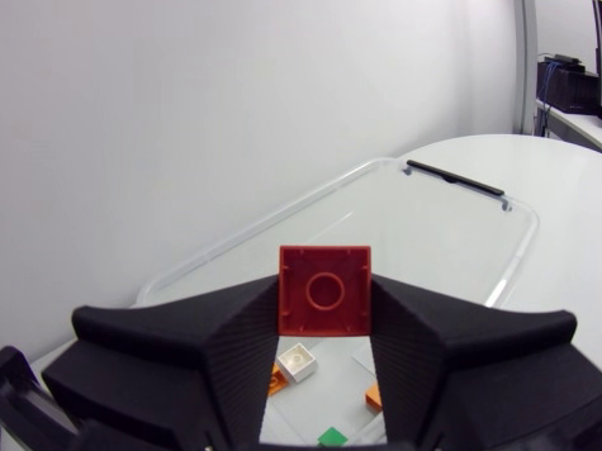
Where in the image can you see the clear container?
(260, 227)

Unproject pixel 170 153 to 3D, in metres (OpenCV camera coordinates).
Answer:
(-0.200, -0.105, 0.396)

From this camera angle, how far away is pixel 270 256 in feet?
1.58

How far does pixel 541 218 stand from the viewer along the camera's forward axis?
1.278 ft

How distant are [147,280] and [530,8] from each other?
116.0cm

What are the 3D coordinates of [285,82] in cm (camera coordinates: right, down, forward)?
(-3.0, -24.5, 45.2)

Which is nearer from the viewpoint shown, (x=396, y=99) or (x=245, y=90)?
(x=245, y=90)

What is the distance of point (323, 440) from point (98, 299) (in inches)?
16.95

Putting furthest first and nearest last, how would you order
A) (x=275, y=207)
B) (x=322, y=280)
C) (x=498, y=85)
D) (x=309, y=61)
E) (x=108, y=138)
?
(x=498, y=85) > (x=275, y=207) > (x=309, y=61) > (x=108, y=138) > (x=322, y=280)

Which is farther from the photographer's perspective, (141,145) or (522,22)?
(522,22)

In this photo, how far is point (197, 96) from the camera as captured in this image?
38.1 cm

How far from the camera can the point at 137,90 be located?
32.5cm

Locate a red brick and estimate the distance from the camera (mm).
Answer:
[326, 290], 97 mm

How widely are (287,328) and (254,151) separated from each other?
0.42 metres

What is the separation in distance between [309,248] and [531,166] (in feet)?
2.36

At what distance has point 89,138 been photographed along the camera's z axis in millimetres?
311

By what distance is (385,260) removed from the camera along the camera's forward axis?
0.42 metres

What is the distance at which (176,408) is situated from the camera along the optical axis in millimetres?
32

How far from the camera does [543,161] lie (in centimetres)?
53.0
